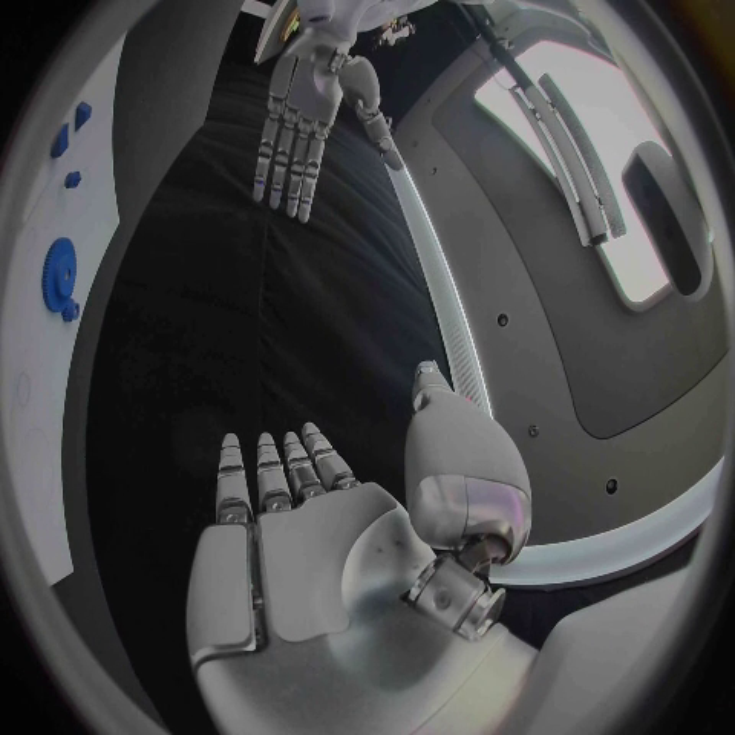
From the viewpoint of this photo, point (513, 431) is 108cm away.
